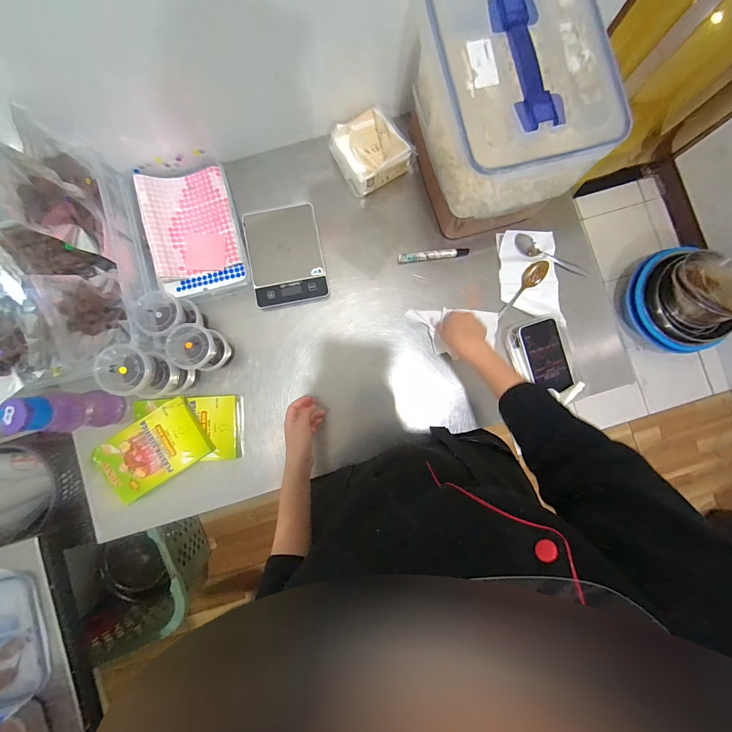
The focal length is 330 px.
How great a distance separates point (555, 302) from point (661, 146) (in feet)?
4.446

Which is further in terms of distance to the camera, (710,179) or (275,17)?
(710,179)

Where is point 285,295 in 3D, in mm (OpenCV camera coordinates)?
(-163, -142, 668)

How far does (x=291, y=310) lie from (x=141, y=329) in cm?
25.9

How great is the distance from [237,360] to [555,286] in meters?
0.661

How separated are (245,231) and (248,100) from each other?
26.0cm

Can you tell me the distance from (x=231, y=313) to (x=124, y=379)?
0.751ft

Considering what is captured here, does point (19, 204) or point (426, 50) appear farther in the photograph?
point (426, 50)

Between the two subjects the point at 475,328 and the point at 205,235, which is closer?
the point at 475,328

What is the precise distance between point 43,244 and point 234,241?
0.932ft

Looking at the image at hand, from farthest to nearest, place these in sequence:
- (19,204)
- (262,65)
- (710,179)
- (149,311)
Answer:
(710,179) > (262,65) > (149,311) > (19,204)

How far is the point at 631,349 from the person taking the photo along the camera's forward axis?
150.2 centimetres

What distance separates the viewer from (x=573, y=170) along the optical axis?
1.588 ft

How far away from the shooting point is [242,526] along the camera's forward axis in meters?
1.396

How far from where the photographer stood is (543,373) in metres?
0.647

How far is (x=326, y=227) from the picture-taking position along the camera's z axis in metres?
0.685

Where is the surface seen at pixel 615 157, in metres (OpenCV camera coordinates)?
(0.981, -0.820, 1.306)

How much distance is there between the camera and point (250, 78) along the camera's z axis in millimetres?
649

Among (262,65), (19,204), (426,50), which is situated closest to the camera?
(19,204)

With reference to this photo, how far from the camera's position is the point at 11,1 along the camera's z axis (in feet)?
1.536

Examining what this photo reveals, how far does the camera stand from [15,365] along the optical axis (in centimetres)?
51.6

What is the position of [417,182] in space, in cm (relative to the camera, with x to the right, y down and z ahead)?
(10.9, -38.8, 70.2)

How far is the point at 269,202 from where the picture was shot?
2.230ft
